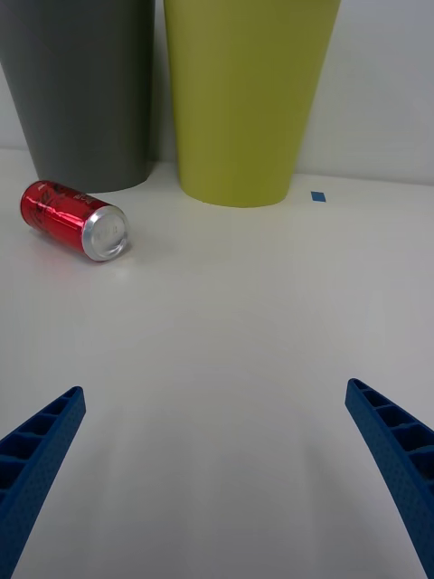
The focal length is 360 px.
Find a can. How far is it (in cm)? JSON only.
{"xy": [97, 230], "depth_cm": 30.6}
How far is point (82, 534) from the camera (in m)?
0.152
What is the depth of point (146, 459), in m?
0.181
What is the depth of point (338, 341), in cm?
26.2
